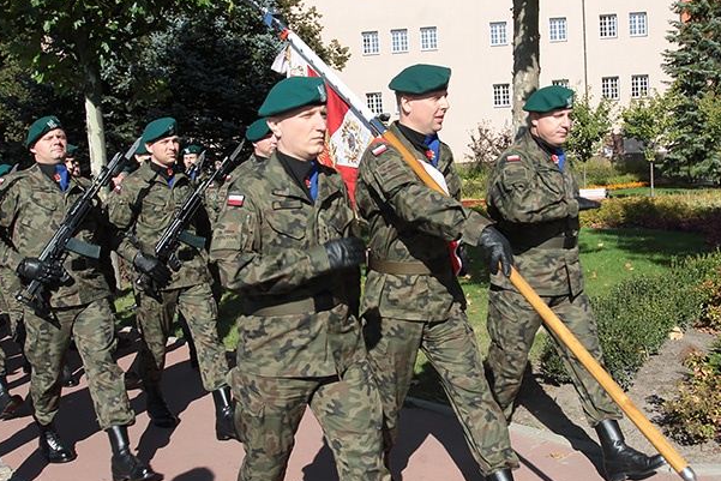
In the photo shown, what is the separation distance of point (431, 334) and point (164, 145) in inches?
128

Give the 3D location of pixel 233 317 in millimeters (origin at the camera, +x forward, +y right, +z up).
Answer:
(11759, -1676, -1017)

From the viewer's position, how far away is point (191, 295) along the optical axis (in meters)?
7.11

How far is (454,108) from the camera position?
53.7m

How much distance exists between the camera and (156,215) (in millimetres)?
7247

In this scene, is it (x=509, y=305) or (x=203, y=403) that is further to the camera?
(x=203, y=403)

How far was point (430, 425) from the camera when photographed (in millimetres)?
6468

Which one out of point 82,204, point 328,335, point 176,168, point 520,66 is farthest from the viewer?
point 520,66

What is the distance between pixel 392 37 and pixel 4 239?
164 ft

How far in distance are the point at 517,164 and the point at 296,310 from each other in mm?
1978

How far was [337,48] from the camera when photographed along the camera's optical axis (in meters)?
28.7

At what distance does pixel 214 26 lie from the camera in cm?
2113

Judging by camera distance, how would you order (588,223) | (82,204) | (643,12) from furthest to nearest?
(643,12) > (588,223) > (82,204)

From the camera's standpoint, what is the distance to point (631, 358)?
682 centimetres

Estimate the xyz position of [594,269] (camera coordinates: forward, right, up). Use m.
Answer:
(12.44, 3.34, -0.41)

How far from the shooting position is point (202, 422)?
7206 millimetres

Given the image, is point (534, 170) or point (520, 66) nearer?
point (534, 170)

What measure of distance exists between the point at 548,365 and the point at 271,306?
3.65 m

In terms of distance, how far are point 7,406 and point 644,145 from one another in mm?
36241

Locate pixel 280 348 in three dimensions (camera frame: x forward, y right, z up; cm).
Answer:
(398, -36, -49)

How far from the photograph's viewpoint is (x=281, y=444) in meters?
4.14

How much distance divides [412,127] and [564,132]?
1.13 metres

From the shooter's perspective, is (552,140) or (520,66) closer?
(552,140)
